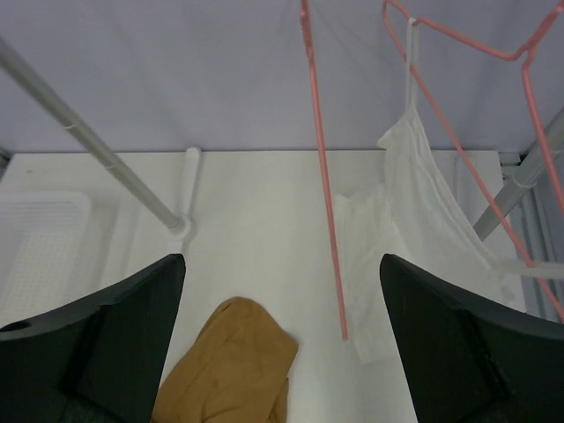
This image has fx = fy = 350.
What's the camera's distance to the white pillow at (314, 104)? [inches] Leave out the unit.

Not in the image

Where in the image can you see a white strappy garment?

(414, 203)

